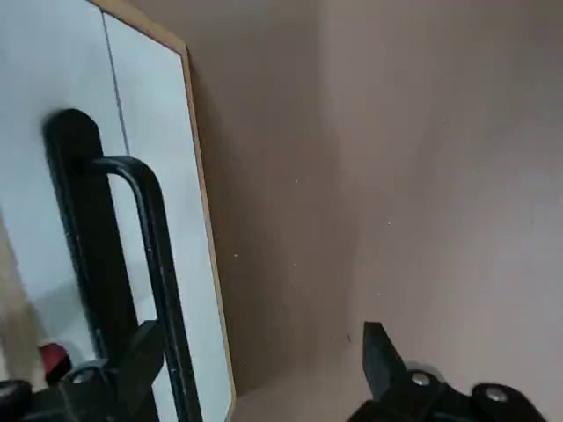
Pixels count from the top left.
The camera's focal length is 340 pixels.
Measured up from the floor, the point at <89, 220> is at 0.157 m.
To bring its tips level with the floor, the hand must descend 0.153 m.
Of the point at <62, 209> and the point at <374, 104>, the point at <62, 209> is higher.
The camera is 0.291 m above the floor.
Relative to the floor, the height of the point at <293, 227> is 0.000 m.
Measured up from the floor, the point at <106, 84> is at 0.116 m.
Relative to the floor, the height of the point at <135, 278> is 0.134 m.
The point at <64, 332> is 0.179 m above the floor.
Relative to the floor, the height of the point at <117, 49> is 0.100 m.
